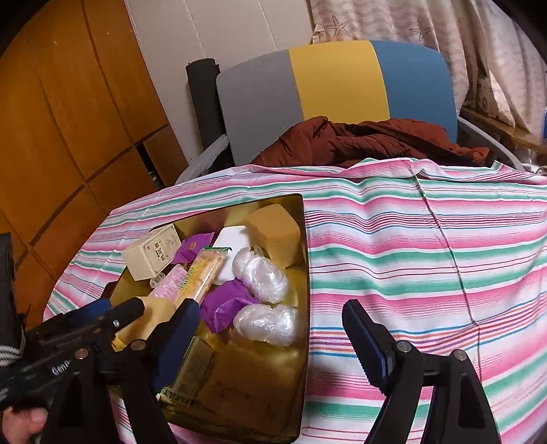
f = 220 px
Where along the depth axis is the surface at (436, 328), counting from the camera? About 14.4 cm.
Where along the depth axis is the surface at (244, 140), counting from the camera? About 96.9 cm.
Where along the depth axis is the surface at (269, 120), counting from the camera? About 89.5 cm.
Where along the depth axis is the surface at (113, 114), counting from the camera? About 78.8 cm.
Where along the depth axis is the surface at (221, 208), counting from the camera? About 31.9 cm.
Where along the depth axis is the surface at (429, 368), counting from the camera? About 5.5 cm.
